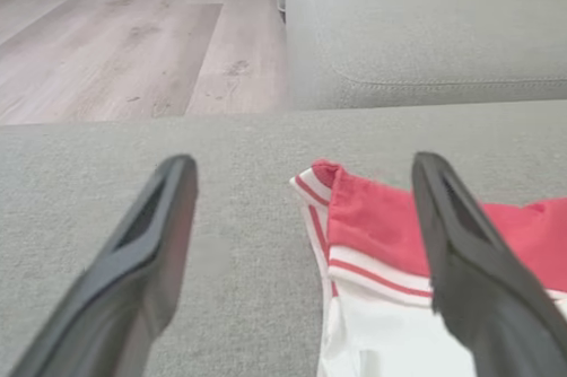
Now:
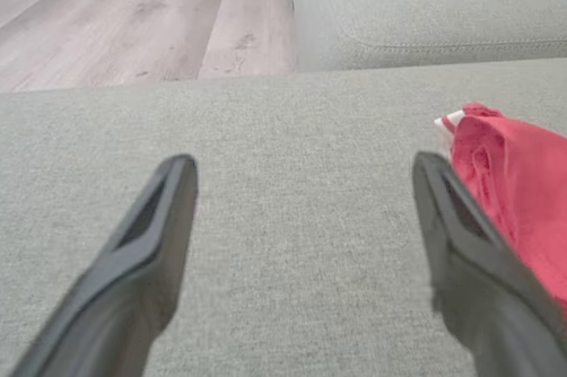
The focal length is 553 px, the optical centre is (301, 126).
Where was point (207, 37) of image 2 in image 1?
[200, 62]
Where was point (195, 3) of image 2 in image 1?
[190, 28]
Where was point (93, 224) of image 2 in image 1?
[64, 274]
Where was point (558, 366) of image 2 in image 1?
on the gripper
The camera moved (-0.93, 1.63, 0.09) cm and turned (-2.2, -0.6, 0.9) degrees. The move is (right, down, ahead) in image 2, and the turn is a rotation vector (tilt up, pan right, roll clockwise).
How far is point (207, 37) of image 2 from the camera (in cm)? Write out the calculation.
Match in image 1: (200, 62)
Lens distortion: small
Without the rotation = (200, 62) rotated by (2.2, 0.6, -0.9) degrees = (204, 42)
Parallax in y = 42 - 37 = 5 px, too small to triangulate
Depth by eye: about 168.2 cm
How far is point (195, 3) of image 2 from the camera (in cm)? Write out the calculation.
Match in image 1: (190, 28)
Lens distortion: small
Without the rotation = (190, 28) rotated by (2.2, 0.6, -0.9) degrees = (194, 8)
Parallax in y = 8 - 3 = 5 px, too small to triangulate
Depth by eye: about 203.2 cm
